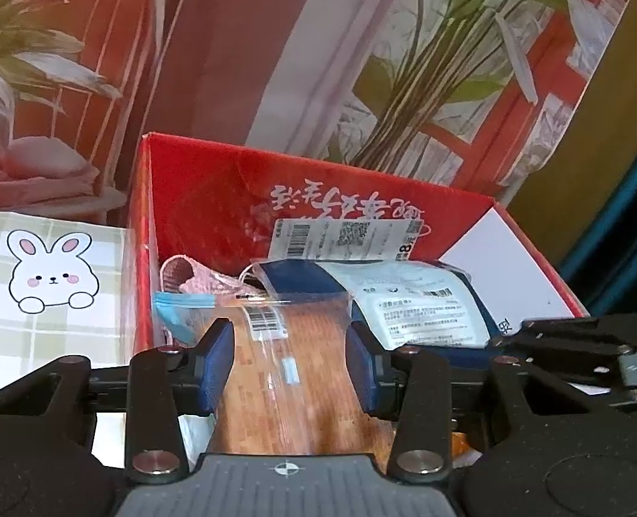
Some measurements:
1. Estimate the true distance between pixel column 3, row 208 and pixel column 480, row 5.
around 543 mm
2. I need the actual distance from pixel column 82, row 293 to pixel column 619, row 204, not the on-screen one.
around 817 mm
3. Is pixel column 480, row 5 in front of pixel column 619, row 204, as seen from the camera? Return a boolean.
true
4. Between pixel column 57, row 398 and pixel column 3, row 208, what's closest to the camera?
pixel column 57, row 398
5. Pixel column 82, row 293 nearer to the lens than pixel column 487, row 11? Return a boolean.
true
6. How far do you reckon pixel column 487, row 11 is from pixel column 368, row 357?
around 443 mm
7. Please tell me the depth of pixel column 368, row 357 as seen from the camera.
around 113 mm
